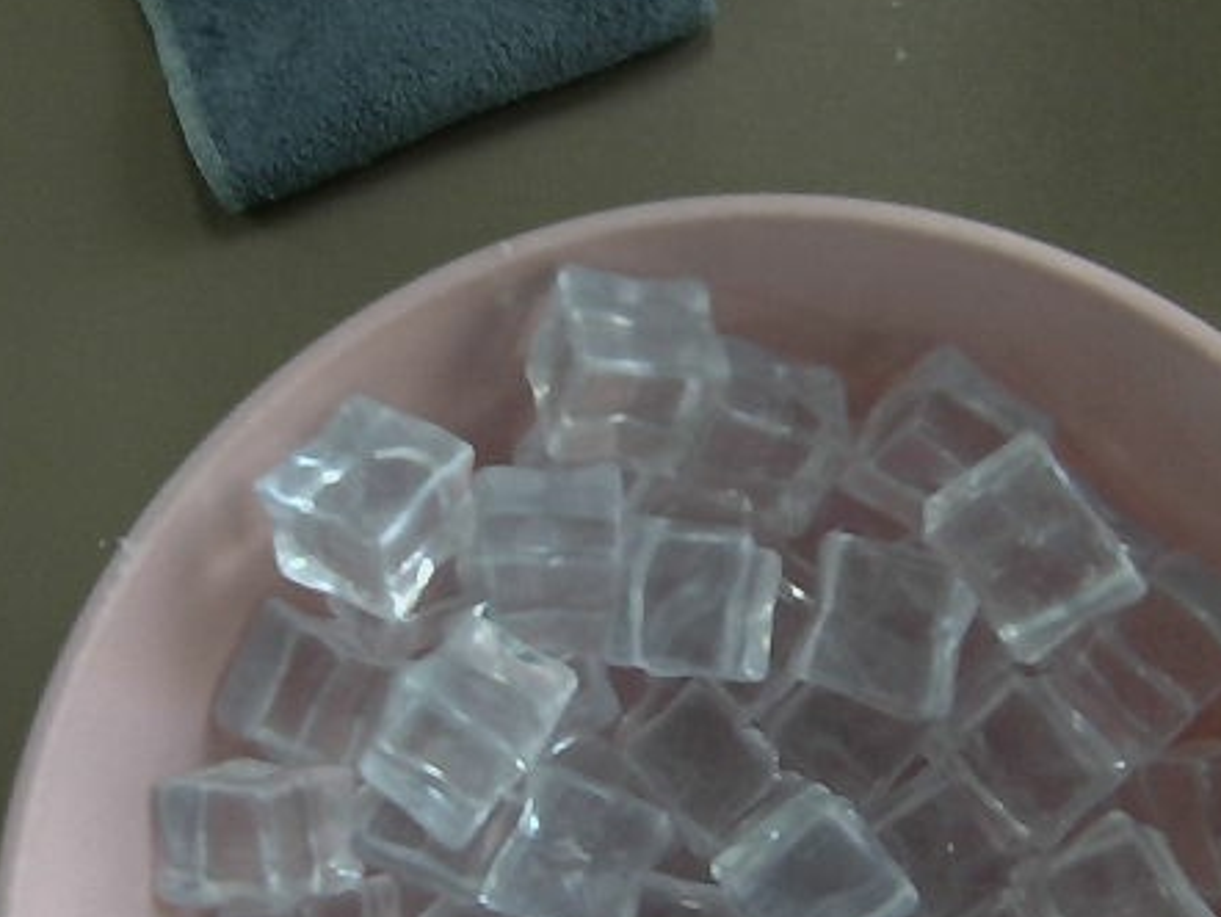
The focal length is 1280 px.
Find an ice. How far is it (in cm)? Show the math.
Location: (366, 504)
Endpoints: (276, 467), (462, 543)
Apparent size = sqrt((462 - 276)^2 + (543 - 467)^2) = 201 px
Real size ≈ 3.0 cm
Depth = focal length * real size / apparent size = 1280 * 3.0 / 201 = 19.1 cm
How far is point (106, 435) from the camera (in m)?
0.294
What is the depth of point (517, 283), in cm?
18.6
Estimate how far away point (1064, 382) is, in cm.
18.4
